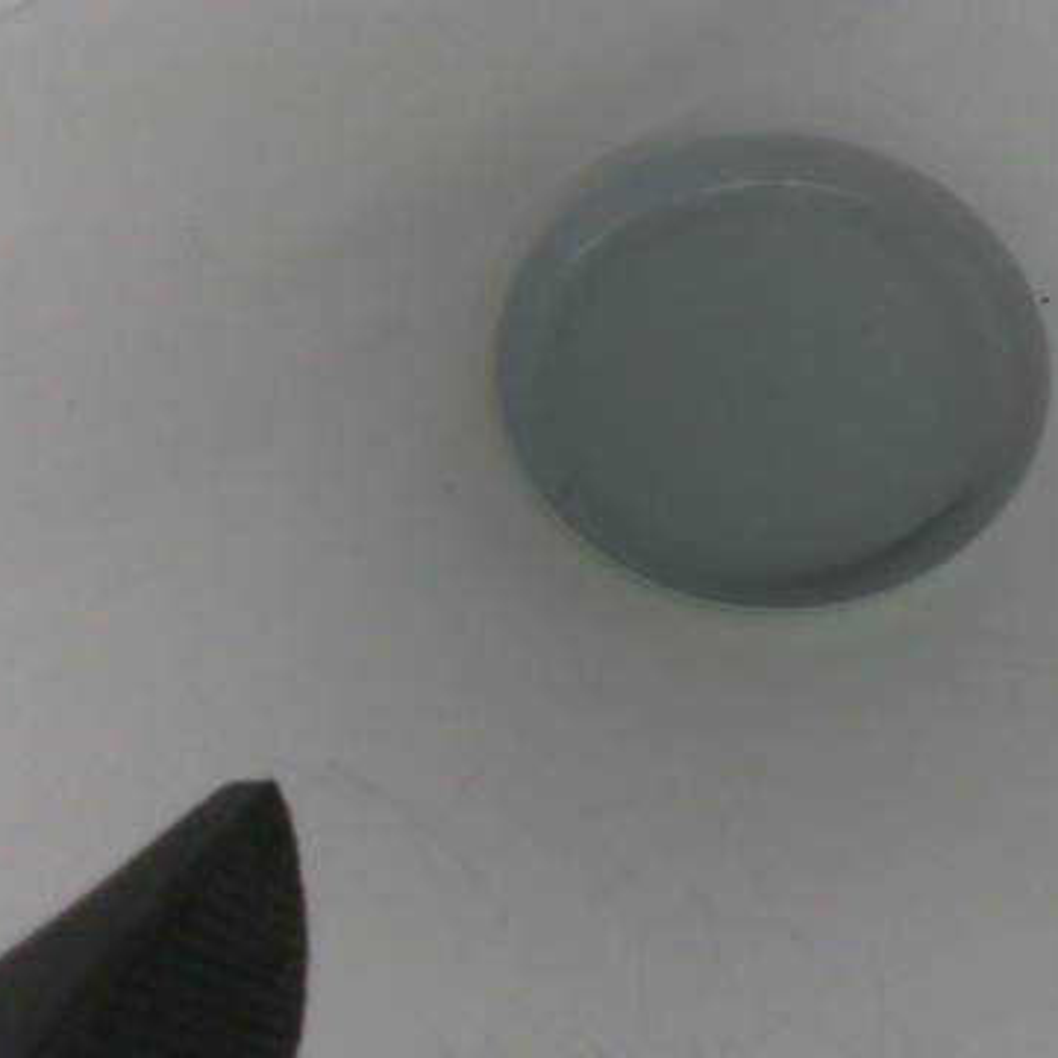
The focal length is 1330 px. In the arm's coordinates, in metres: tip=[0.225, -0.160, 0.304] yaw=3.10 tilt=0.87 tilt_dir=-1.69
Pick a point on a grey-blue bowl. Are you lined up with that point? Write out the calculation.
Grey-blue bowl: at (774, 360)
Spot straight below the gripper: below the picture
Offset right in the picture ≈ 0.056 m
Offset up in the picture ≈ 0.254 m
Picture right, in the arm's axes = (cos(yaw), sin(yaw)) = (cos(3.10), sin(3.10)) = (-0.999, 0.042)
Picture up, in the arm's axes = (-sin(yaw), cos(yaw)) = (-0.042, -0.999)
Move = offset right × picture right + offset up × picture up = 0.056 × (-0.999, 0.042) + 0.254 × (-0.042, -0.999) = (-0.067, -0.251) m
Target = tip + move = (0.225, -0.160) + (-0.067, -0.251) = (0.158, -0.411) m
Distance to move = √((-0.067)² + (-0.251)²) = 0.260 m
Lined up (within 0.02 m)? 0.260 ≥ 0.02, so no
